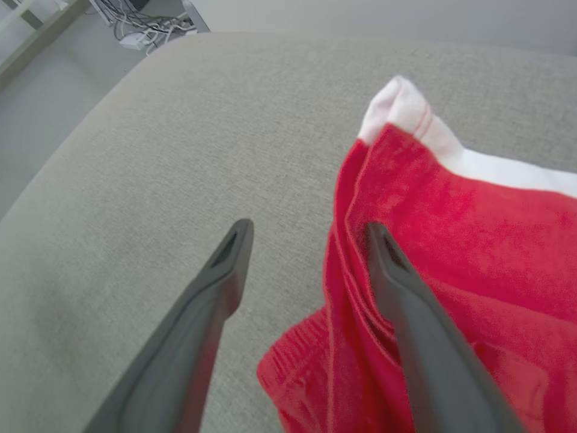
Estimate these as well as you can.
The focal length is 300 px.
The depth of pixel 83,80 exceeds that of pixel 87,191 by 140 centimetres.
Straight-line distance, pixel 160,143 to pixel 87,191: 10 centimetres.
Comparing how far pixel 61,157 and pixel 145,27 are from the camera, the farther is pixel 145,27.
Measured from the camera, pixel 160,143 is 32 centimetres away.
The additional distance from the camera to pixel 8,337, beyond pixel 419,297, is 21 centimetres.
